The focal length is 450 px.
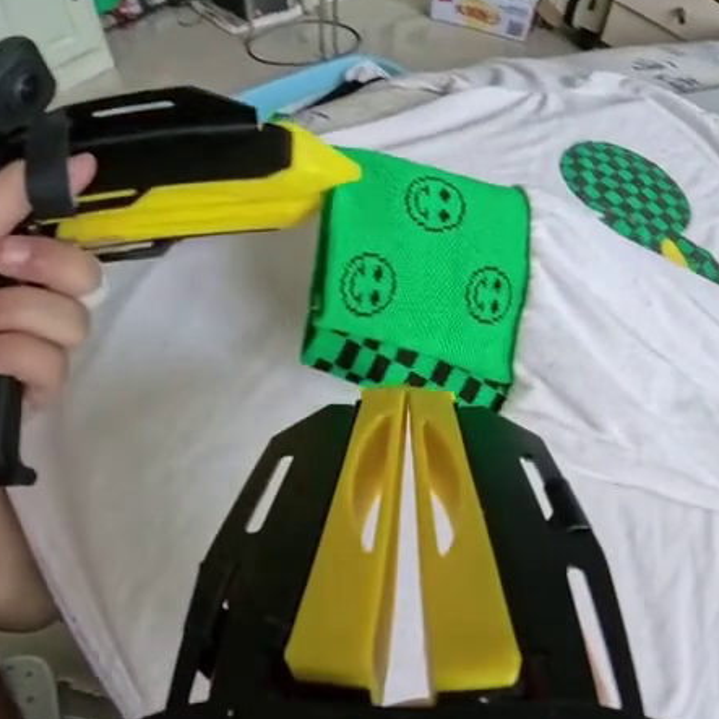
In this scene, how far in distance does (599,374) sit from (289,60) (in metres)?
1.961

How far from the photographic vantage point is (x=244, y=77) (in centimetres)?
162.6

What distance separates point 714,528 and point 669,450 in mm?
57

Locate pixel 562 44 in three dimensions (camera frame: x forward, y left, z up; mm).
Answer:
(1858, -974, 1620)

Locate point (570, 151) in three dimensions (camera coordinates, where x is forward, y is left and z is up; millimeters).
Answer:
(419, -215, 222)

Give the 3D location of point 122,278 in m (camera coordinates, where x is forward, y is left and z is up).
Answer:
(0.324, 0.182, 0.064)

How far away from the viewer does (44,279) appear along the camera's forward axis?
0.495 feet

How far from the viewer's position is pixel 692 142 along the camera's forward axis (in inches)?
17.93

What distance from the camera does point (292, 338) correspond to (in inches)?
11.73

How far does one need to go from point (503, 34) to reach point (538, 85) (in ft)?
6.119

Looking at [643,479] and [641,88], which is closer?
[643,479]

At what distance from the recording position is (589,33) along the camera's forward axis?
68.08 inches

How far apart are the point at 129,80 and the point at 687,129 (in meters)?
2.068

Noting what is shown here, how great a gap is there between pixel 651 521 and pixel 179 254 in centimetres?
36.9

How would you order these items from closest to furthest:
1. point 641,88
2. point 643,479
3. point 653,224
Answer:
point 643,479 < point 653,224 < point 641,88

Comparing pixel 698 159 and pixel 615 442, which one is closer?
pixel 615 442

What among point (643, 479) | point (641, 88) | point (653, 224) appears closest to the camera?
point (643, 479)

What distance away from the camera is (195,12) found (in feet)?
6.464

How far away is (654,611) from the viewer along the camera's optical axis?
0.191 m

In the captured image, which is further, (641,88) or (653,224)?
(641,88)

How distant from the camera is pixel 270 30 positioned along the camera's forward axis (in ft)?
6.037

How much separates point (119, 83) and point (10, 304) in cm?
212.1

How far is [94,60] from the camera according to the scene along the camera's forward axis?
5.310 ft
